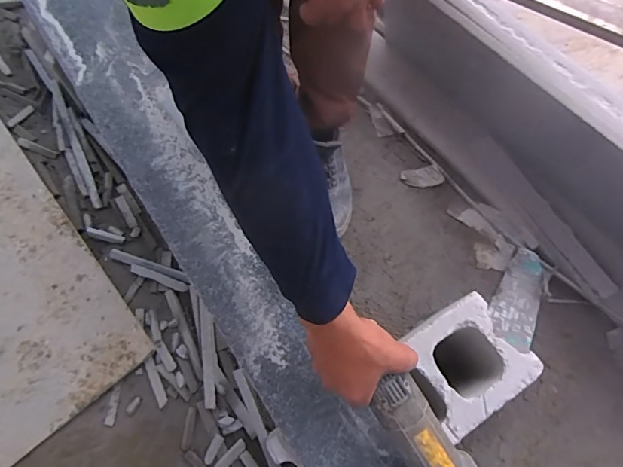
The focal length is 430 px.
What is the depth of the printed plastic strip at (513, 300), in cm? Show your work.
Edges: (530, 250), (509, 344)
True span ≈ 18.8 cm
Apparent span = √((530 − 509)² + (344 − 250)²) = 96 px
Distance = focal length × true span ÷ apparent span = 430 × 18.8 ÷ 96 = 84.2 cm
